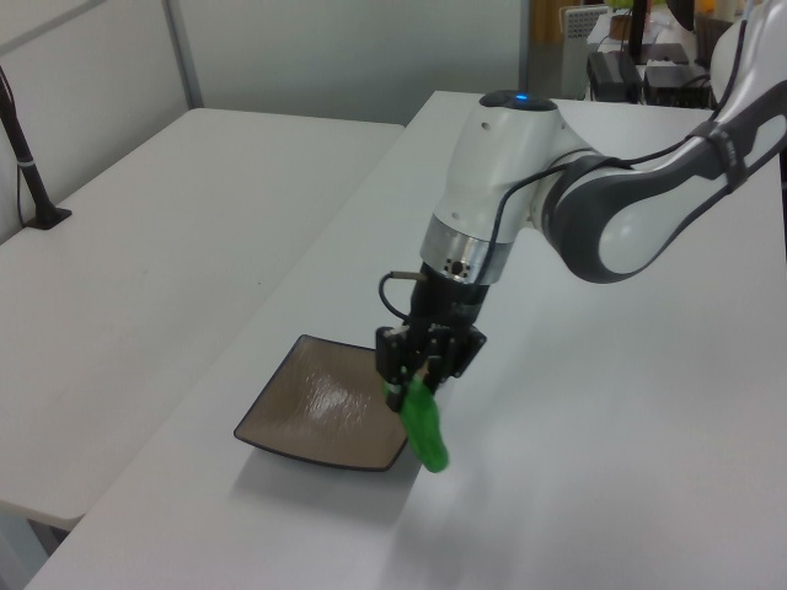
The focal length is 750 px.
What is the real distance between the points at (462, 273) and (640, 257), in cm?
16.5
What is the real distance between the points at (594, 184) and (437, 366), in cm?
28.5
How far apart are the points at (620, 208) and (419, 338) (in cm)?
25.0
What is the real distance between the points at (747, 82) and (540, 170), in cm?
19.7
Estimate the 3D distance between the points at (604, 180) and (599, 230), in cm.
5.0
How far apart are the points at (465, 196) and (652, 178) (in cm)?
16.6
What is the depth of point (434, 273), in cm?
77.2
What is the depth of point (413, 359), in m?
0.794
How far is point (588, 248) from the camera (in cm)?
65.5
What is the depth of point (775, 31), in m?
0.691
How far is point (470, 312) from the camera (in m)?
0.763
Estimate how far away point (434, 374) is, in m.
0.840
